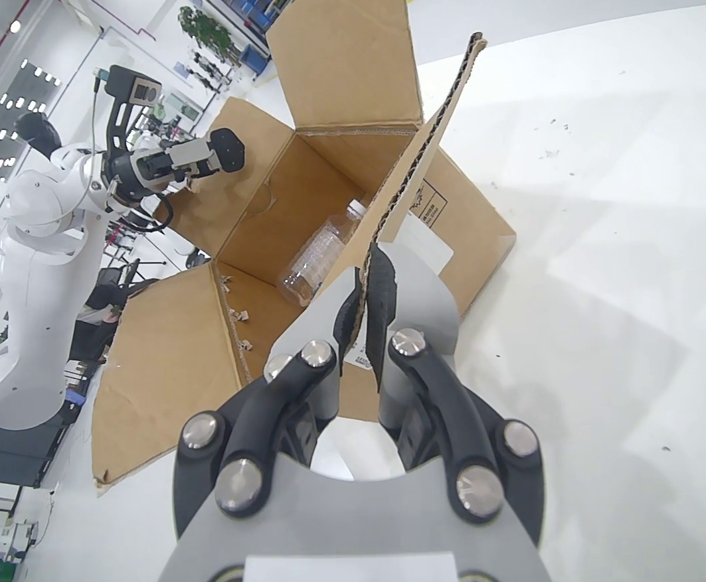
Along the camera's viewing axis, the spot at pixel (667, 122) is 23.6 centimeters out.
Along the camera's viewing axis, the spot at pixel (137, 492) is 233.5 centimeters out.
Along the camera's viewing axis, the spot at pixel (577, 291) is 25.1 centimeters out.
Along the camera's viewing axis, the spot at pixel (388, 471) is 32.1 centimeters out.
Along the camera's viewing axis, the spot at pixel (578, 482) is 20.8 centimeters out.
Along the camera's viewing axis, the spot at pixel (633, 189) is 24.3 centimeters out.
